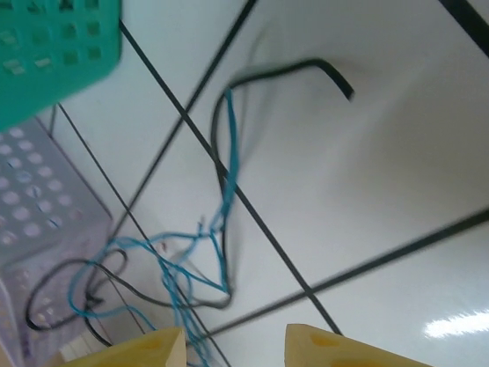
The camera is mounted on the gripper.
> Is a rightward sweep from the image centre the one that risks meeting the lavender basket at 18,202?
no
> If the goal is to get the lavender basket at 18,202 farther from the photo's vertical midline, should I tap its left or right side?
right
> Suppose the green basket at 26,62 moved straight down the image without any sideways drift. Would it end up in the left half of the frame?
yes
